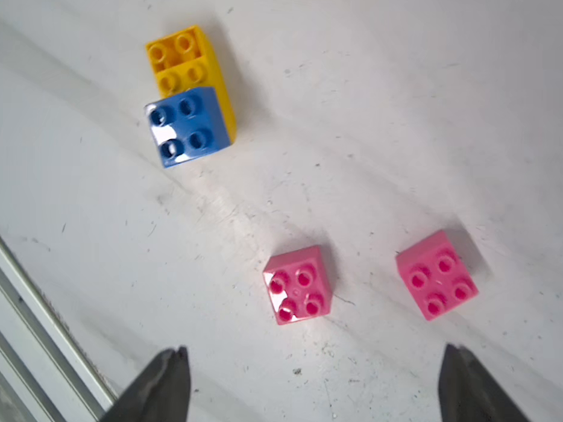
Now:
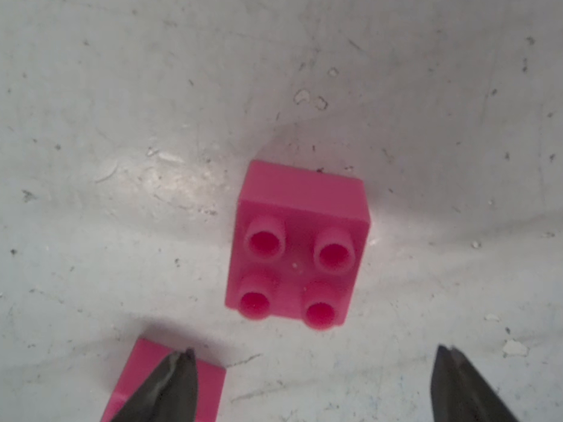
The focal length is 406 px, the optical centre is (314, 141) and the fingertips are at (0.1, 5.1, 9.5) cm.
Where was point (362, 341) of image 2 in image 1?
[400, 339]
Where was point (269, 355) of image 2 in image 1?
[355, 308]
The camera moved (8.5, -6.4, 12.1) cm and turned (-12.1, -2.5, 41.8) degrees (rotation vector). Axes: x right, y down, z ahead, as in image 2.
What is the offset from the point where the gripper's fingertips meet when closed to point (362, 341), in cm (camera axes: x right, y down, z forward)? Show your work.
In image 1: (400, 339)
Lens distortion: small
Corrected for the turn = (400, 339) rotated by (12.1, 2.5, -41.8) degrees = (489, 144)
Disparity in y = 144 − 341 = -197 px
Pixels from centre = 144 − 141 = 3 px
Depth = (focal length × move down − pixels from centre × move ahead) ÷ disparity = (406 × (-6.4) − 3 × 12.1) ÷ (-197) = (-2598.4 − 36.3) ÷ (-197) = -2634.7 ÷ (-197) = 13.4 cm
Right of the camera ≈ 1.6 cm
Down from the camera ≈ 6.2 cm
From the fingertips = (right, down, depth) − fingertips = (1.6, 6.2, 13.4) − (0.1, 5.1, 9.5) = (1.5, 1.1, 3.9) cm
Between the fingers? no
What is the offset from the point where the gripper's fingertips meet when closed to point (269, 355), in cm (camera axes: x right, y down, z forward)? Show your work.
In image 1: (355, 308)
Lens distortion: small
Corrected for the turn = (355, 308) rotated by (12.1, 2.5, -41.8) degrees = (437, 151)
Disparity in y = 151 − 355 = -204 px
Pixels from centre = 151 − 141 = 10 px
Depth = (focal length × move down − pixels from centre × move ahead) ÷ disparity = (406 × (-6.4) − 10 × 12.1) ÷ (-204) = (-2598.4 − 121) ÷ (-204) = -2719.4 ÷ (-204) = 13.3 cm
Right of the camera ≈ -1.5 cm
Down from the camera ≈ 6.5 cm
From the fingertips = (right, down, depth) − fingertips = (-1.5, 6.5, 13.3) − (0.1, 5.1, 9.5) = (-1.6, 1.4, 3.8) cm
Between the fingers? no
